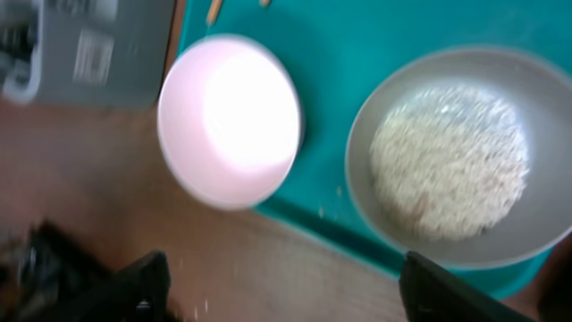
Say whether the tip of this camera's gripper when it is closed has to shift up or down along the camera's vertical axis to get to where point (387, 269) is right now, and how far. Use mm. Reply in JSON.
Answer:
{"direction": "down", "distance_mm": 48}

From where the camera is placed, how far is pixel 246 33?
0.242 meters

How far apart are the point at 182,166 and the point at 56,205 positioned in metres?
0.281

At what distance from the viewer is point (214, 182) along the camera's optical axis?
0.775ft

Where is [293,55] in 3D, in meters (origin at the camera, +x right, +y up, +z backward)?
(0.008, 0.083, -0.229)

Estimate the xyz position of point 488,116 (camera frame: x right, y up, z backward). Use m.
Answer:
(0.128, 0.027, -0.179)

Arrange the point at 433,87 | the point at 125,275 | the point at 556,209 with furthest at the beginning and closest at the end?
the point at 433,87
the point at 556,209
the point at 125,275

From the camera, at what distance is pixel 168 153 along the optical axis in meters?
0.236

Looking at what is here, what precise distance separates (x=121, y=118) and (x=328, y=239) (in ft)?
0.836

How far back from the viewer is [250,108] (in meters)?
0.226

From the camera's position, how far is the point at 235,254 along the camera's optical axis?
0.949 feet

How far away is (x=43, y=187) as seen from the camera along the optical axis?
398 mm

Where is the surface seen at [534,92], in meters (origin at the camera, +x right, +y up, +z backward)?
(0.133, 0.036, -0.152)

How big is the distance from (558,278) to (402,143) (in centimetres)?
12.9

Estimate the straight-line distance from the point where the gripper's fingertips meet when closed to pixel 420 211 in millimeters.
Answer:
133

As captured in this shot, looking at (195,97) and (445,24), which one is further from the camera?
(195,97)

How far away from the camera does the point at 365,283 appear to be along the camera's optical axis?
0.242 metres

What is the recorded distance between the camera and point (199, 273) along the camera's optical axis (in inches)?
12.27

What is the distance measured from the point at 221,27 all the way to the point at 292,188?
0.152 m

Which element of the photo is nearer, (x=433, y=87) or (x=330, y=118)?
(x=433, y=87)

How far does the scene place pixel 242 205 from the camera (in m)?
0.211

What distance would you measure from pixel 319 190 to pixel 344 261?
0.212 ft

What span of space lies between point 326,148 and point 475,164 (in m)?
0.101

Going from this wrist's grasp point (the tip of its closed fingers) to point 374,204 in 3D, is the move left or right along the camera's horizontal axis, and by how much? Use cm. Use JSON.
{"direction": "right", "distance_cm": 6.1}

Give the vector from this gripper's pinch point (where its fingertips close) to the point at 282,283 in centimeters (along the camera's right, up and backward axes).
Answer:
(0.0, -8.2, -17.8)

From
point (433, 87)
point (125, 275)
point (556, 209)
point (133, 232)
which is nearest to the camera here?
point (125, 275)

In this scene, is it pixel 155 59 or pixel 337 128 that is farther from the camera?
pixel 155 59
